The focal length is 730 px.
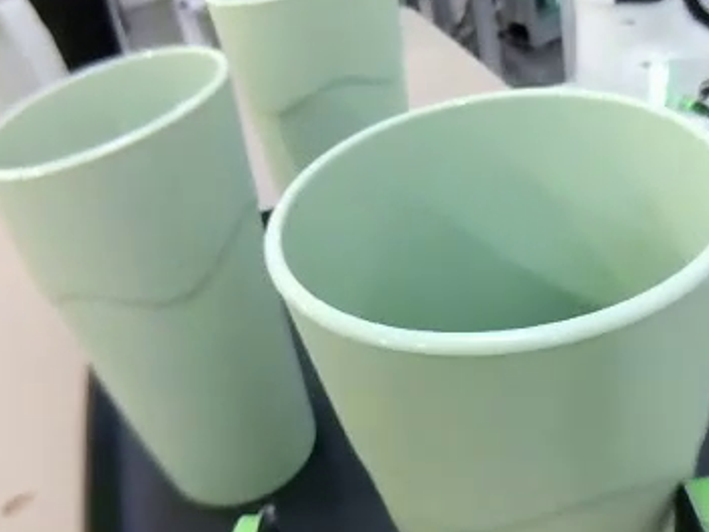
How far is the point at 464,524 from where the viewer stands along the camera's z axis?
127mm

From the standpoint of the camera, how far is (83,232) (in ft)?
0.640

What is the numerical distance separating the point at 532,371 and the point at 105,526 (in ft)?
0.778

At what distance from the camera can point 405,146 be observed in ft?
0.519

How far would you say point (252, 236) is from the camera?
239mm

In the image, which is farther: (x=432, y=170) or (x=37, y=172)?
(x=37, y=172)

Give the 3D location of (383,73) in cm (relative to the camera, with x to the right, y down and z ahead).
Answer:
(1.2, -8.5, 31.7)

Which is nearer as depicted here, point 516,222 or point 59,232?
point 516,222

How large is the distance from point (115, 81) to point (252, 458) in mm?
148

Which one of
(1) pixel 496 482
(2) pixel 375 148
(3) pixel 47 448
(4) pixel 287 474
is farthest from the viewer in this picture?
(3) pixel 47 448

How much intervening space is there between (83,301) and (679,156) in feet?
0.554

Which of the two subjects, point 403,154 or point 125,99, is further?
point 125,99

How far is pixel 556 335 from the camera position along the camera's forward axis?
9.4 centimetres

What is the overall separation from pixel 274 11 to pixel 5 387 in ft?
0.839

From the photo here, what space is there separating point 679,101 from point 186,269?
24.35 inches

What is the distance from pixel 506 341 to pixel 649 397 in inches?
1.12

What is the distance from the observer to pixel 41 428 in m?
0.346

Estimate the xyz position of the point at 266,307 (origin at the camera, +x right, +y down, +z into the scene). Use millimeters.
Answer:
(-30, 14, 251)

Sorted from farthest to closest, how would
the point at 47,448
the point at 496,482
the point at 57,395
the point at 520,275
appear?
the point at 57,395 → the point at 47,448 → the point at 520,275 → the point at 496,482

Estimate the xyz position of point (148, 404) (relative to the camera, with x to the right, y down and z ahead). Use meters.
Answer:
(-0.072, 0.047, 0.245)

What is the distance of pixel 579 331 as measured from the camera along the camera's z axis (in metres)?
0.094

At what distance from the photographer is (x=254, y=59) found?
30.1 cm

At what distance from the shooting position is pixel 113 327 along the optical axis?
21.9cm
